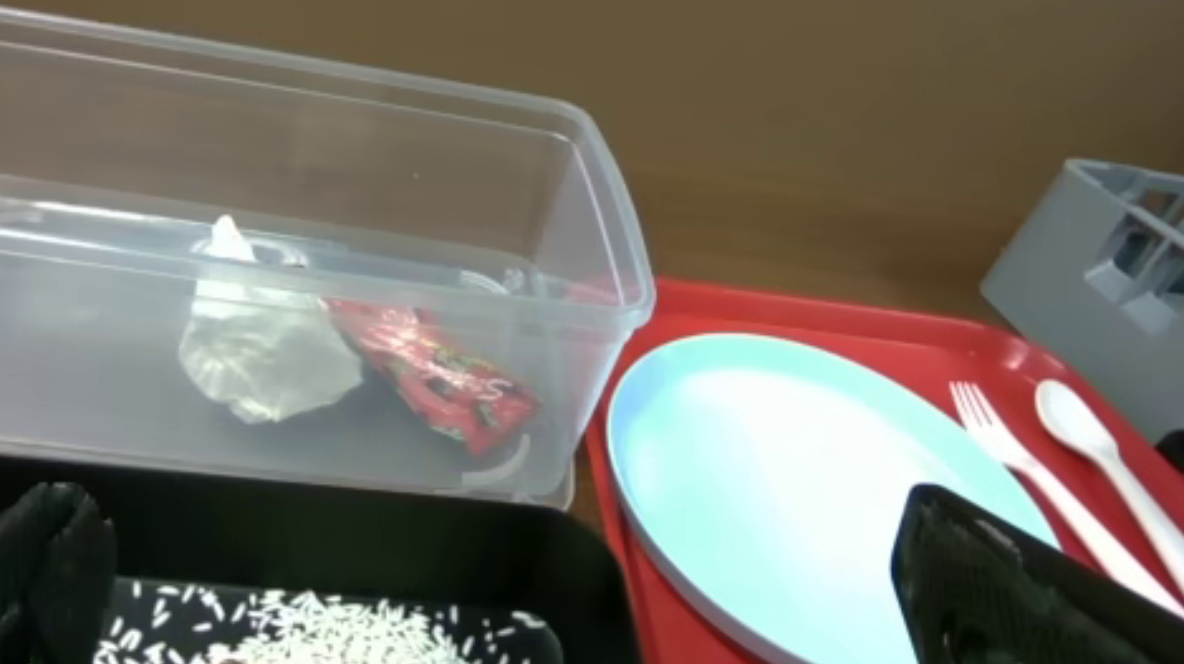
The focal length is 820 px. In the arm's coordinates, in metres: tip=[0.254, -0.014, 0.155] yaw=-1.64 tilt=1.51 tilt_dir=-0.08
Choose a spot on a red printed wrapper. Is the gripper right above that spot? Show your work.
Red printed wrapper: pixel (465, 397)
Spot straight below the gripper: below the image
Error right in the image ≈ 0.009 m
Error up in the image ≈ 0.150 m
Image right, in the arm's axes = (cos(yaw), sin(yaw)) = (cos(-1.64), sin(-1.64)) = (-0.069, -0.998)
Image up, in the arm's axes = (-sin(yaw), cos(yaw)) = (0.998, -0.069)
Move = error right × image right + error up × image up = 0.009 × (-0.069, -0.998) + 0.150 × (0.998, -0.069) = (0.149, -0.019) m
Target = tip + move = (0.254, -0.014) + (0.149, -0.019) = (0.403, -0.033) m
Distance to move = √(0.149² + (-0.019)²) = 0.150 m
Lined up (within 0.02 m)? 0.150 ≥ 0.02, so no
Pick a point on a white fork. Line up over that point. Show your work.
White fork: pixel (988, 432)
Spot straight below the gripper: below the image
Error right in the image ≈ 0.278 m
Error up in the image ≈ 0.240 m
Image right, in the arm's axes = (cos(yaw), sin(yaw)) = (cos(-1.64), sin(-1.64)) = (-0.069, -0.998)
Image up, in the arm's axes = (-sin(yaw), cos(yaw)) = (0.998, -0.069)
Move = error right × image right + error up × image up = 0.278 × (-0.069, -0.998) + 0.240 × (0.998, -0.069) = (0.220, -0.294) m
Target = tip + move = (0.254, -0.014) + (0.220, -0.294) = (0.474, -0.308) m
Distance to move = √(0.220² + (-0.294)²) = 0.367 m
Lined up before the move (within 0.02 m)? 0.367 ≥ 0.02, so no
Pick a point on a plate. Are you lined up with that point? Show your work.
Plate: pixel (773, 445)
Spot straight below the gripper: below the image
Error right in the image ≈ 0.158 m
Error up in the image ≈ 0.211 m
Image right, in the arm's axes = (cos(yaw), sin(yaw)) = (cos(-1.64), sin(-1.64)) = (-0.069, -0.998)
Image up, in the arm's axes = (-sin(yaw), cos(yaw)) = (0.998, -0.069)
Move = error right × image right + error up × image up = 0.158 × (-0.069, -0.998) + 0.211 × (0.998, -0.069) = (0.200, -0.172) m
Target = tip + move = (0.254, -0.014) + (0.200, -0.172) = (0.454, -0.186) m
Distance to move = √(0.200² + (-0.172)²) = 0.264 m
Lined up (within 0.02 m)? 0.264 ≥ 0.02, so no
